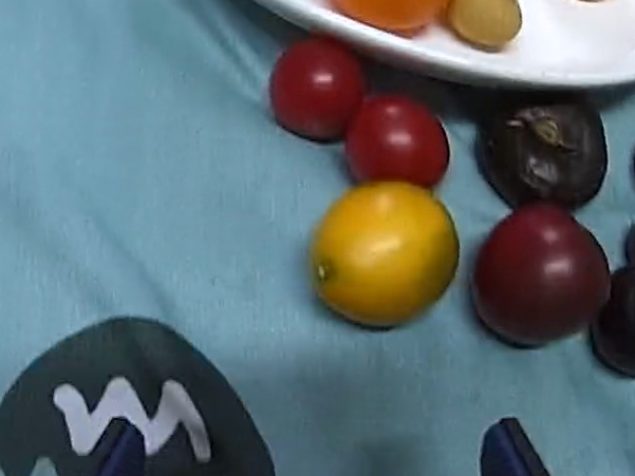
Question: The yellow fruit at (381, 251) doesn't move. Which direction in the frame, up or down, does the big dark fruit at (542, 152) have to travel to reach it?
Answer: down

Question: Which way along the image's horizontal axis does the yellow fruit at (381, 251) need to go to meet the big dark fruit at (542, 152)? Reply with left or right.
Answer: right

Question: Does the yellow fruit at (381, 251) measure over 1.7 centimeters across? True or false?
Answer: true

